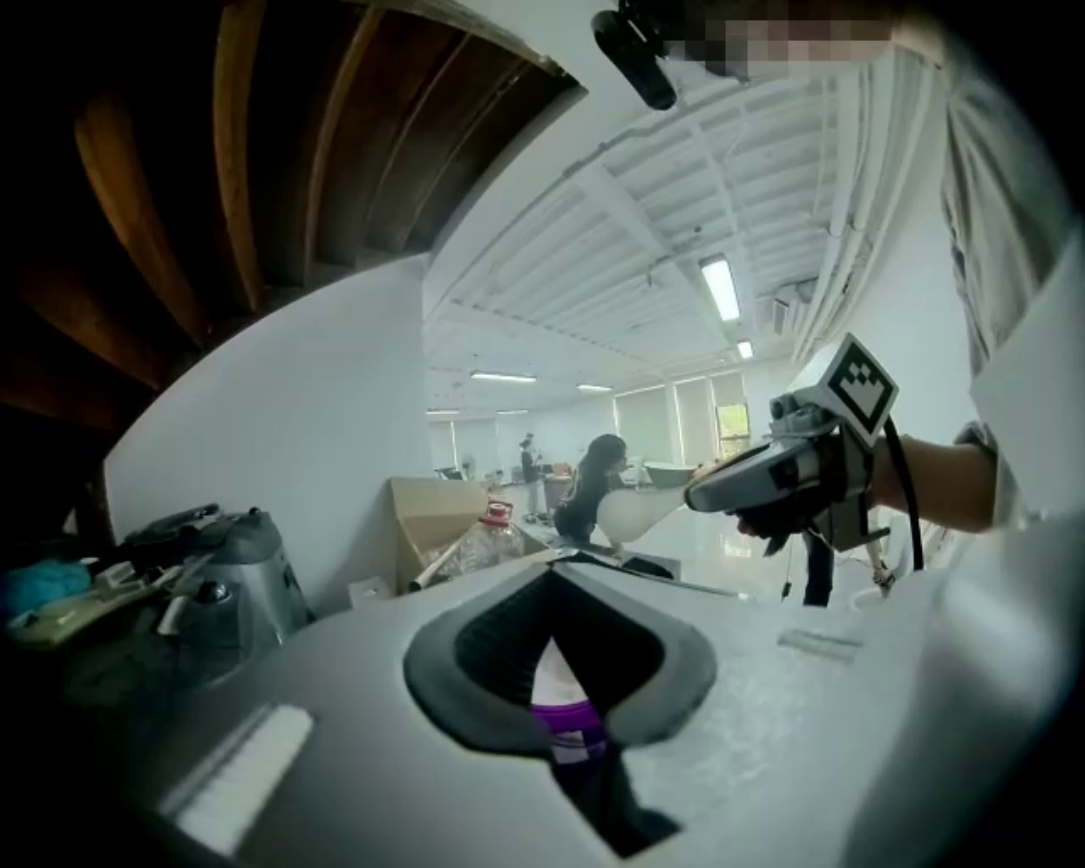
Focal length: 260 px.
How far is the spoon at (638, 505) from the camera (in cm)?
22.0
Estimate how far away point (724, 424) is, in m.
3.939
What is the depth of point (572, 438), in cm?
487.1
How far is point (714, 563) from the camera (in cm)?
224.6
